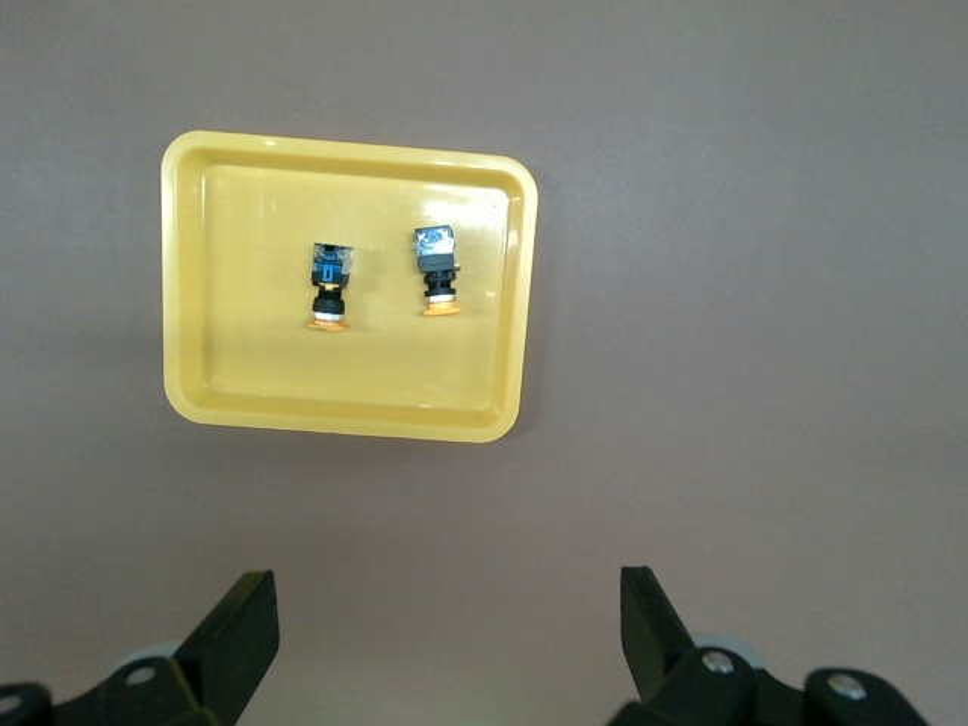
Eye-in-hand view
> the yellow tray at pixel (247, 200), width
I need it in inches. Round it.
Something like 13in.
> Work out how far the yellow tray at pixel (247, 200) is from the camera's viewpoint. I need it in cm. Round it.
It's 54cm away.
